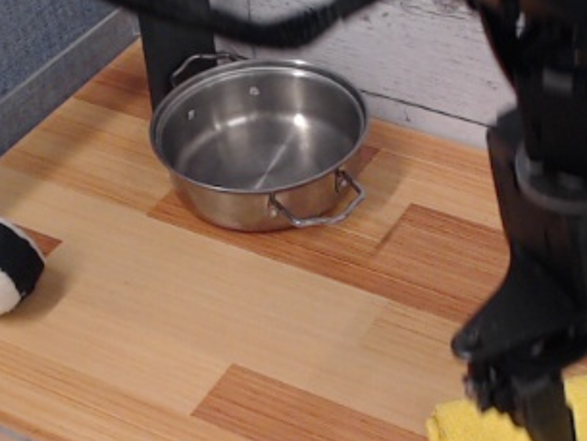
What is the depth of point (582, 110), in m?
0.295
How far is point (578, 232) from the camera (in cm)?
32.1
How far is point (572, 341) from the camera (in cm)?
36.0
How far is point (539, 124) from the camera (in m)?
0.308
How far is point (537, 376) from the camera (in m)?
0.350
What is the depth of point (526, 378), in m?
0.350
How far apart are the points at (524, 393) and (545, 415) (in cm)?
1.4
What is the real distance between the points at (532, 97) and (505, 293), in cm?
7.2
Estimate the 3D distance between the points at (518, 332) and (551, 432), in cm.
4.0
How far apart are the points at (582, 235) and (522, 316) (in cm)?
3.6
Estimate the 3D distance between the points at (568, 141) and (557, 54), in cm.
2.3
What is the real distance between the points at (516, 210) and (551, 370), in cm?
4.9
